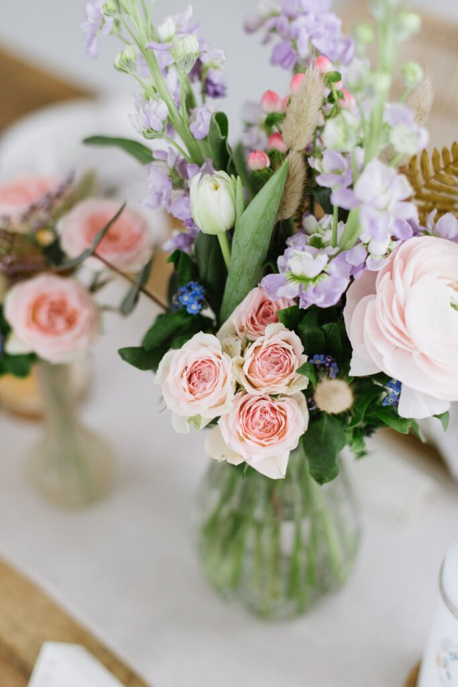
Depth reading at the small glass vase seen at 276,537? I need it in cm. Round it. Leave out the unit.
62
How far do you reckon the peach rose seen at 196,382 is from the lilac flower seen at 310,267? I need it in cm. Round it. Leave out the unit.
8
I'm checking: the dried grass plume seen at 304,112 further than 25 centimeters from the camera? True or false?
True.
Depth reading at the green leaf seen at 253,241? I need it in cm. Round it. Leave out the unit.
49
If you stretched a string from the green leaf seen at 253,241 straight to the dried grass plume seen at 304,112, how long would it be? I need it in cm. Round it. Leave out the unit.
7
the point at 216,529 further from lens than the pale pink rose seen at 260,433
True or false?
True.
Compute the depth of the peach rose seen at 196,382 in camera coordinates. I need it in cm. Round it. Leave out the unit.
47
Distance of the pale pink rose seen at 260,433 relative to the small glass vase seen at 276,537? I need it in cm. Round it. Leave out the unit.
16
